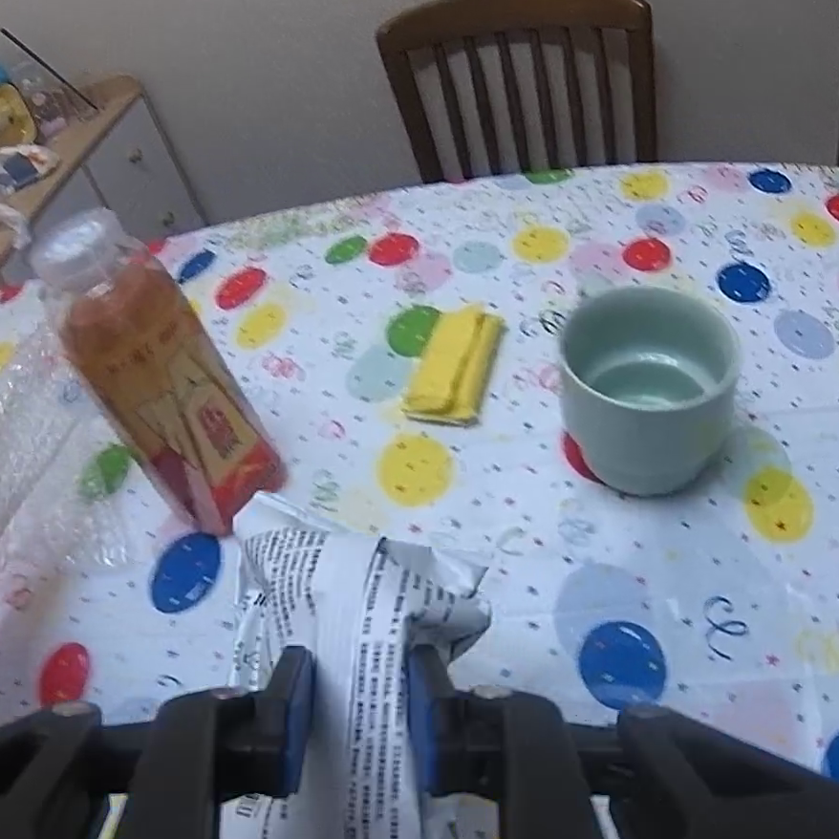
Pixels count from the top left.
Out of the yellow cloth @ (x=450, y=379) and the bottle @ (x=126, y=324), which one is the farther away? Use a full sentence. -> Between the yellow cloth @ (x=450, y=379) and the bottle @ (x=126, y=324), the one lying at greater depth is the yellow cloth.
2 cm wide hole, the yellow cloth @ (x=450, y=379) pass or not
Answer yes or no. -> no
